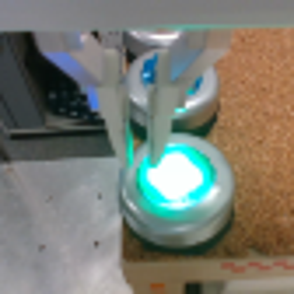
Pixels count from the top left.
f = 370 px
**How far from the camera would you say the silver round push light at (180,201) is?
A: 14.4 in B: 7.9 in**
B

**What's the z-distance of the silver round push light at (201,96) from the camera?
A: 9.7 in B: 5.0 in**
A

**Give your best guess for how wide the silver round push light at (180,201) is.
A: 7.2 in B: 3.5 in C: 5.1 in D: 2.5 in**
D

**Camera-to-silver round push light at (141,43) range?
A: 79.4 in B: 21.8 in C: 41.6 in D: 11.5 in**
D

